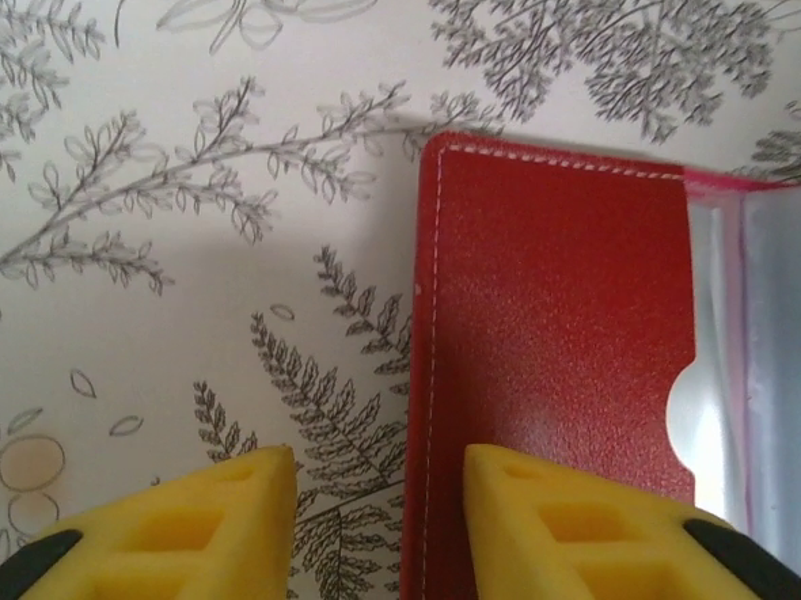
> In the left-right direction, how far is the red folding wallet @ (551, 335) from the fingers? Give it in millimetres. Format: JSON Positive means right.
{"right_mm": 34}
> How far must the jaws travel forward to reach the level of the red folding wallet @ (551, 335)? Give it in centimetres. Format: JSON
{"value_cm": 2.1}
